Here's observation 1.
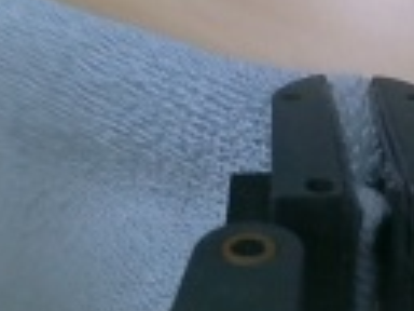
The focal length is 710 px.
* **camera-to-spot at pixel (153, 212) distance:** 0.176 metres
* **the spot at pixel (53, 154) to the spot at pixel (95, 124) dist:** 0.017 metres
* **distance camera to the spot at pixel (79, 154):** 0.190 metres
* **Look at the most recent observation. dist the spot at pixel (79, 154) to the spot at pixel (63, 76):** 0.021 metres
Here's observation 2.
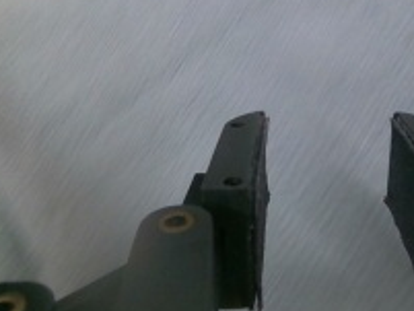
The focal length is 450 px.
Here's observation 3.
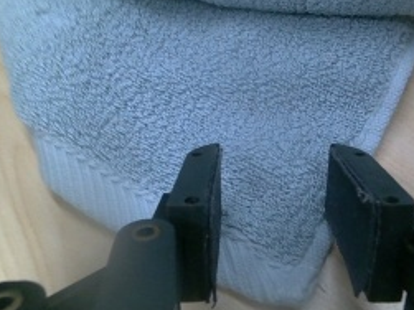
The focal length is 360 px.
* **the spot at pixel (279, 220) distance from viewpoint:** 0.093 metres
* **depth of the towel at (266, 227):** 0.093 metres
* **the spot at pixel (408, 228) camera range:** 0.065 metres
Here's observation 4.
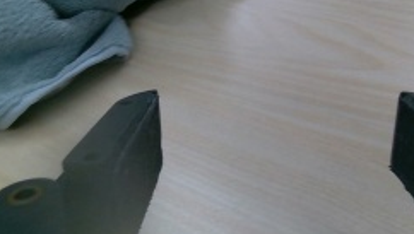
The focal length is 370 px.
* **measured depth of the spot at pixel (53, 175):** 0.184 metres
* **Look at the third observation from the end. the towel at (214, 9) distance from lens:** 0.202 metres
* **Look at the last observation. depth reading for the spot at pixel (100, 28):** 0.236 metres
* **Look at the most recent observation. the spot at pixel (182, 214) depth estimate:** 0.155 metres
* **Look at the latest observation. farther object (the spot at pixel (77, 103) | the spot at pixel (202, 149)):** the spot at pixel (77, 103)
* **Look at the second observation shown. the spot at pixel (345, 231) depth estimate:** 0.143 metres
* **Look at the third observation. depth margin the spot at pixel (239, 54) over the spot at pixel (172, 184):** 0.032 metres
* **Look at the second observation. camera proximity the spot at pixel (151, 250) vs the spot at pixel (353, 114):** the spot at pixel (151, 250)
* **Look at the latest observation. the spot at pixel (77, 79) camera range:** 0.227 metres
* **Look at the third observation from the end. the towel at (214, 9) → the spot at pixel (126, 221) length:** 0.100 metres
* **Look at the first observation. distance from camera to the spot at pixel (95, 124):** 0.186 metres
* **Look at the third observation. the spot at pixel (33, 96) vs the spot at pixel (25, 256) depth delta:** 0.022 metres
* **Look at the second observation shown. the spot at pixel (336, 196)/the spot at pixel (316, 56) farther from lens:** the spot at pixel (316, 56)
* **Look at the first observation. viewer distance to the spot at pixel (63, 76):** 0.192 metres
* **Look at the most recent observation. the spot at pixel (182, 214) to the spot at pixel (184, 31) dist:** 0.123 metres
